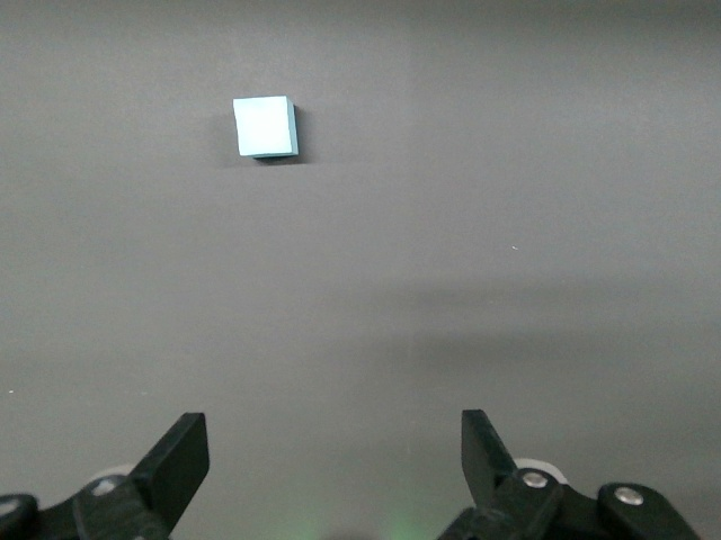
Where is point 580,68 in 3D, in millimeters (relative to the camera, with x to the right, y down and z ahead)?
(264, -252, 527)

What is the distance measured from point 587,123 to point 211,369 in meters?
0.590

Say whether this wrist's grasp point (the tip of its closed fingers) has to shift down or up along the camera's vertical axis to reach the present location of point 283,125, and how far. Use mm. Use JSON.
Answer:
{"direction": "up", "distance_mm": 228}

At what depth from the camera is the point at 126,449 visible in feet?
2.068

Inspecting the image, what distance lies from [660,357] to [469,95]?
1.472ft

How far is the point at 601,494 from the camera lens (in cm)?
10.3

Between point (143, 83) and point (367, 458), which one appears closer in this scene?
point (143, 83)

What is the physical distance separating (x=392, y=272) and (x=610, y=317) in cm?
30.6

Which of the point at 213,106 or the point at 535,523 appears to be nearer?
the point at 535,523

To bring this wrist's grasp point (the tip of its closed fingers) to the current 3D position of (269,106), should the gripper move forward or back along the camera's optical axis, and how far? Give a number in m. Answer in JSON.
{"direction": "forward", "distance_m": 0.316}

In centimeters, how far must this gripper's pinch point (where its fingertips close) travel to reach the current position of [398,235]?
42.2

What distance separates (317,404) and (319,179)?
1.020 ft

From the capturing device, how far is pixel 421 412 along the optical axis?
0.620 meters

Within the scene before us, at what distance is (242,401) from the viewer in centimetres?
61.5

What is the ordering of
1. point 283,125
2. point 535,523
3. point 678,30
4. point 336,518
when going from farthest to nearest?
point 336,518 → point 678,30 → point 283,125 → point 535,523

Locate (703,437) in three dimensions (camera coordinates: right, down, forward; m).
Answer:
(0.497, 0.238, 0.634)

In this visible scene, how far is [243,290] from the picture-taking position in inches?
22.88

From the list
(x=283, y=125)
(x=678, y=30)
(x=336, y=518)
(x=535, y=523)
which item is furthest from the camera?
(x=336, y=518)

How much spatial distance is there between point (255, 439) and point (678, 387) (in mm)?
611

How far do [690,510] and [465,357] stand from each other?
1.427ft

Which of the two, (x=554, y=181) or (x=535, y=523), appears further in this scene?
(x=554, y=181)

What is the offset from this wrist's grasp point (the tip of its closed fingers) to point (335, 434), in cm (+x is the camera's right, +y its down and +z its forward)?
(-3.1, 16.8, 46.3)

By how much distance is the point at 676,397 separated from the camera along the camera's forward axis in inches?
24.42

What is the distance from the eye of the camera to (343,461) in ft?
2.088

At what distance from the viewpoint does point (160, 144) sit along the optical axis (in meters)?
0.541

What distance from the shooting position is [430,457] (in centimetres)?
63.6

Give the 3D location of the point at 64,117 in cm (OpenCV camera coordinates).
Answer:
(-36.9, -19.4, 53.3)
